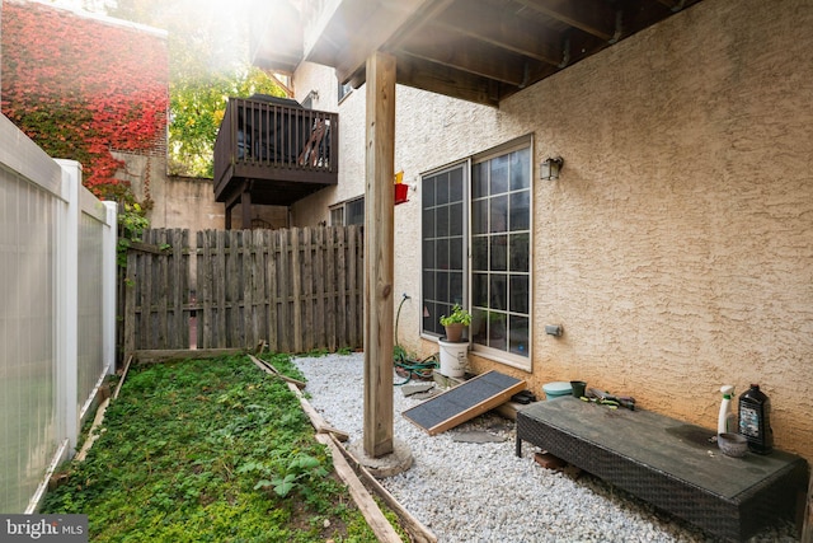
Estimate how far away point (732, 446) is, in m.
2.215
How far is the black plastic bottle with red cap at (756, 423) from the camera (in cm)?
228.1
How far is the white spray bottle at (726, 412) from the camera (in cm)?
237.3
